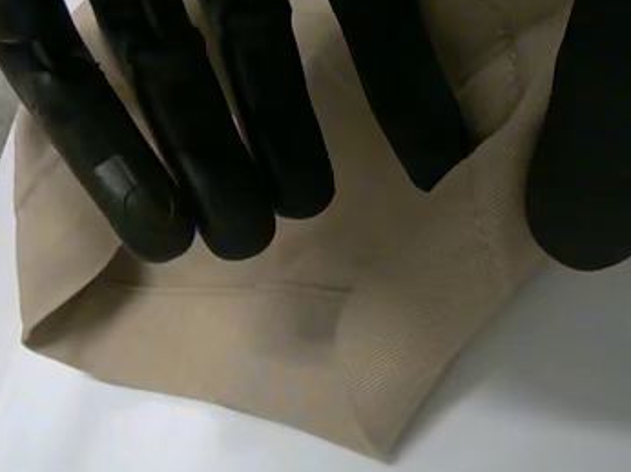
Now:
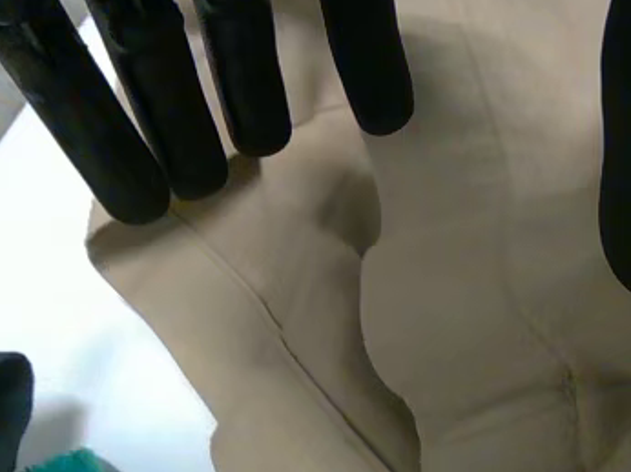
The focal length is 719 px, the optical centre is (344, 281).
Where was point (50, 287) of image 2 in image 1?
[36, 425]
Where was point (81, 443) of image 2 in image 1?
out of view
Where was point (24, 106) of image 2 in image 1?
out of view
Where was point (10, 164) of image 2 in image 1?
out of view
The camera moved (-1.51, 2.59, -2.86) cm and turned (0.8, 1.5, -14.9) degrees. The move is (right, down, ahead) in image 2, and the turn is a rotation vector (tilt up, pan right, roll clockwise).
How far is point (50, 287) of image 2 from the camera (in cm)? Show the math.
In image 1: (36, 425)
Lens distortion: small
Without the rotation = (36, 425) rotated by (-0.8, -1.5, 14.9) degrees = (-16, 349)
Shift in x = -16 − 50 = -66 px
Pixels from centre = -16 − 344 = -360 px
Depth = (focal length × move right − pixels from centre × move ahead) ÷ shift = (719 × (-1.51) − (-360) × (-2.86)) ÷ (-66) = (-1085.69 − 1029.6) ÷ (-66) = -2115.29 ÷ (-66) = 32.0 cm
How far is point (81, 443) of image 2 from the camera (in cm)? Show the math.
In image 1: out of view, so can't triangulate
Depth by eye ≈ 23.4 cm
